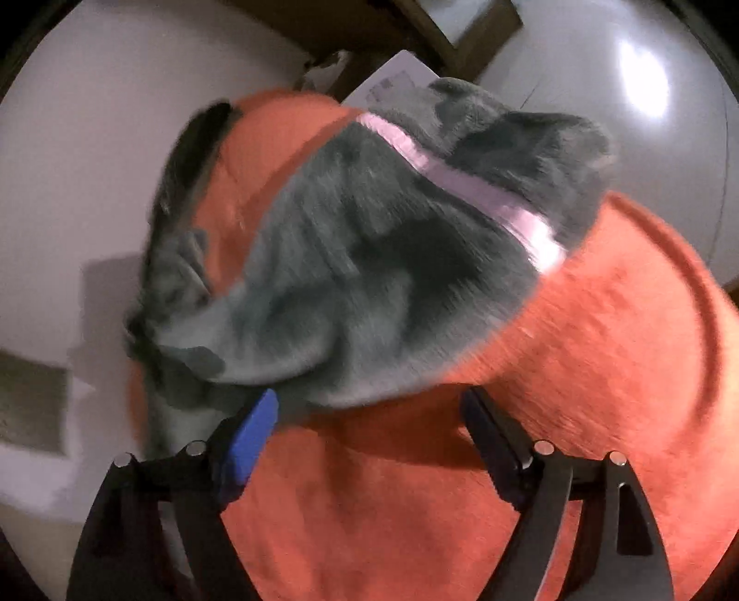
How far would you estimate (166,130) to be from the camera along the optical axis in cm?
74.7

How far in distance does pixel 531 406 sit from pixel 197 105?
136.5cm

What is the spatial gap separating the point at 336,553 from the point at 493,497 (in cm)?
11.3

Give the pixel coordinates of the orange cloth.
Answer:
[578,370]

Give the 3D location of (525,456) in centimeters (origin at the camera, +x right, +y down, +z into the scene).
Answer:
(4.4, 4.1, 6.4)

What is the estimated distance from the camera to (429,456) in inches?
4.88

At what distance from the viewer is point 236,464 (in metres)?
0.070

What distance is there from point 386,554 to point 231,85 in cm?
142.9

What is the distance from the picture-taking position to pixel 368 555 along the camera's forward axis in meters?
0.125

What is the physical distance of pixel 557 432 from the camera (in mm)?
94

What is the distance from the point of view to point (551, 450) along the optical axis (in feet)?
0.208

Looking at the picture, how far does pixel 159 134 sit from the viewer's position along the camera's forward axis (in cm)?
73.1

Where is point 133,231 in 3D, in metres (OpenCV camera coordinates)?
(-1.024, -0.350, 0.880)

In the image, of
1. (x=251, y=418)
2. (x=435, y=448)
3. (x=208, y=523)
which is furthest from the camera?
(x=435, y=448)

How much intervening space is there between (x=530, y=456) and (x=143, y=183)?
4.405 feet

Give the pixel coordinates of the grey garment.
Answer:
(351, 278)

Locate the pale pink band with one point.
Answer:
(467,178)

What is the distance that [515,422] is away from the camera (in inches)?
3.18

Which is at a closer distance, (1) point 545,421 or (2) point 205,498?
(2) point 205,498

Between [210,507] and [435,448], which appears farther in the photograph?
[435,448]

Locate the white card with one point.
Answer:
(397, 79)
